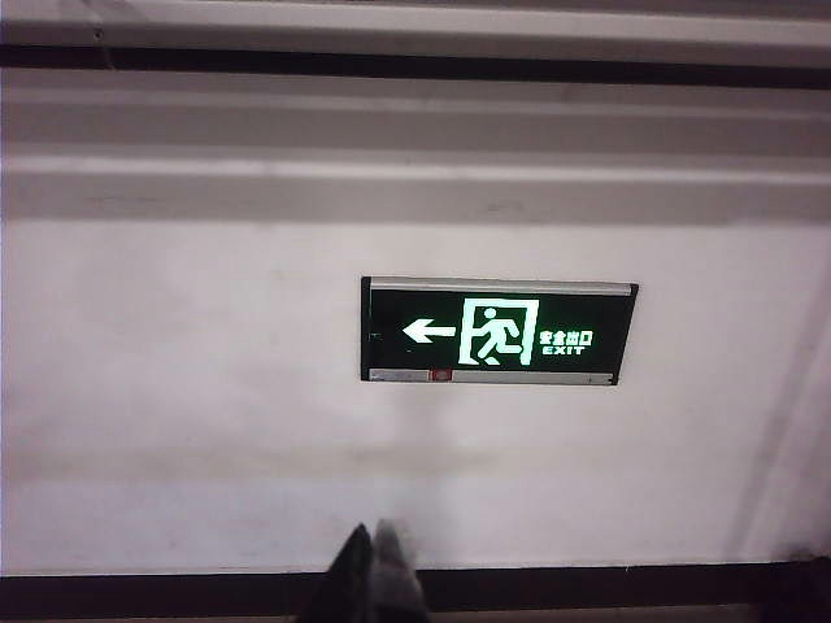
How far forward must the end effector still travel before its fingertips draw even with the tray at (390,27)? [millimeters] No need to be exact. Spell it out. Three hundred thirty-five millimetres.
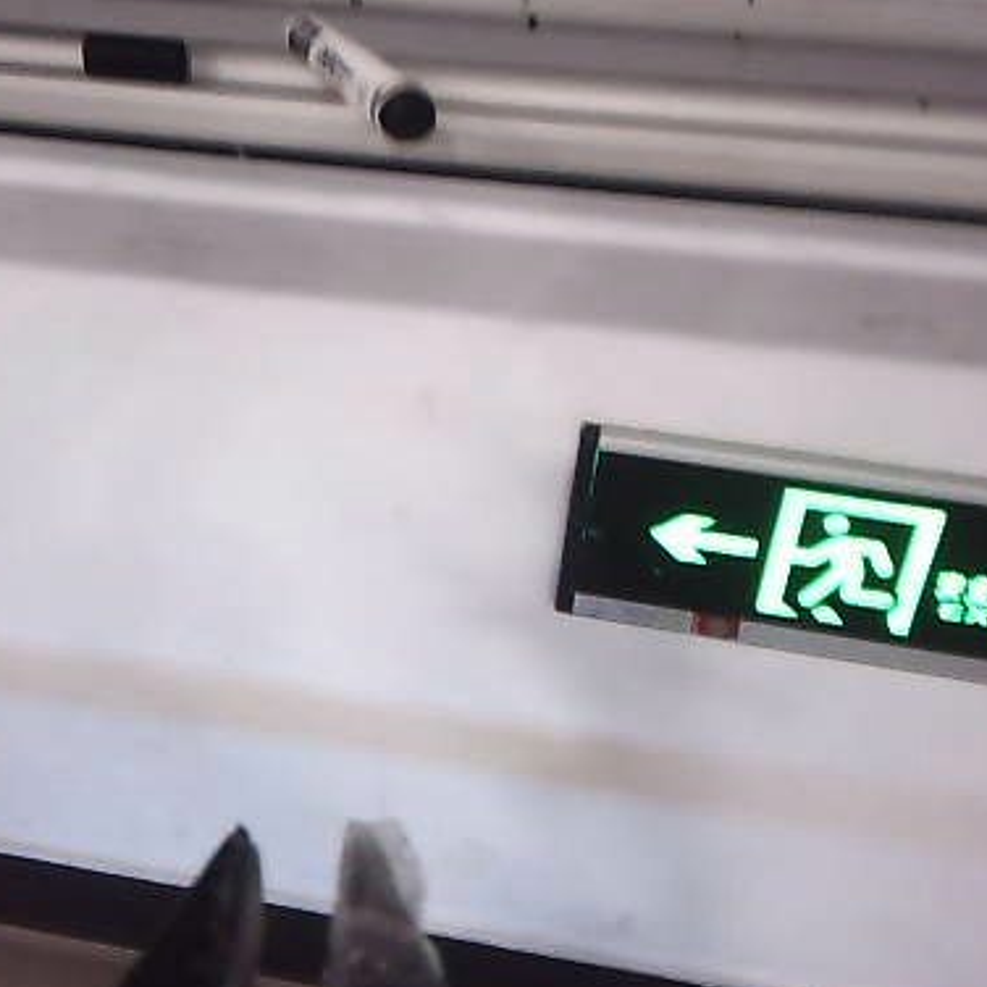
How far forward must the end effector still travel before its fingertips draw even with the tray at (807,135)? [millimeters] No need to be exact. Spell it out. Two hundred ninety-six millimetres.
